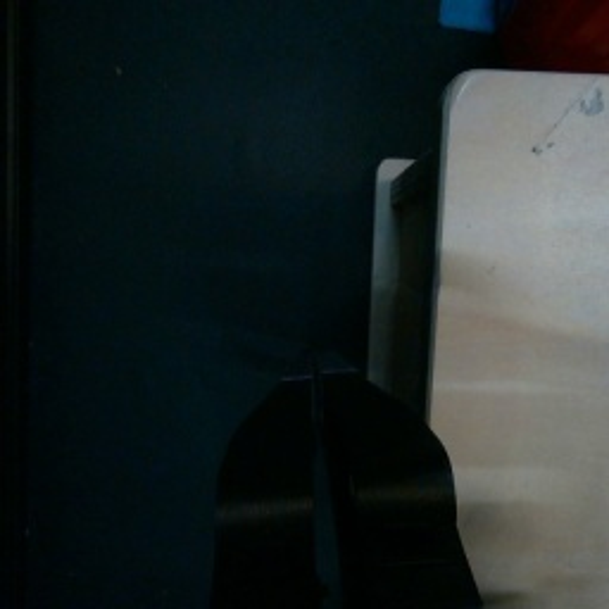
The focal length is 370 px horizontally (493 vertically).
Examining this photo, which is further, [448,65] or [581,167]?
[448,65]

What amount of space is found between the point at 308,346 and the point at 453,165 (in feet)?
0.446

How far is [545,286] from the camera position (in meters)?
0.117

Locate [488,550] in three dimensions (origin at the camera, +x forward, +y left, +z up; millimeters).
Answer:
(126, -63, -63)

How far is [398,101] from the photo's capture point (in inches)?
8.49

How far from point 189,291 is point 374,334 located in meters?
0.115

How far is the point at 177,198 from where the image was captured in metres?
0.221

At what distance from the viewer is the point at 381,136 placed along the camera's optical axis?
0.714 ft

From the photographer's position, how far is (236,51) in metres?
0.212

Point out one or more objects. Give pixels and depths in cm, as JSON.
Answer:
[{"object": "box", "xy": [524, 312], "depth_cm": 11.7}]

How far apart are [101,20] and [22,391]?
0.568 feet

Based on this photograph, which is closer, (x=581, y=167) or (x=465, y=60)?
(x=581, y=167)

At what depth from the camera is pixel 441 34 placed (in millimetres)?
212

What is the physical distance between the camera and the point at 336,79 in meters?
0.214

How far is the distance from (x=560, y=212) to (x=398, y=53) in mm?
134

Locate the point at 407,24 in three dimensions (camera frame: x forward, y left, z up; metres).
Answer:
(0.211, -0.059, 0.121)

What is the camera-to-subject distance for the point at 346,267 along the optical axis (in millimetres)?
226

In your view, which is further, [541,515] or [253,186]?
[253,186]
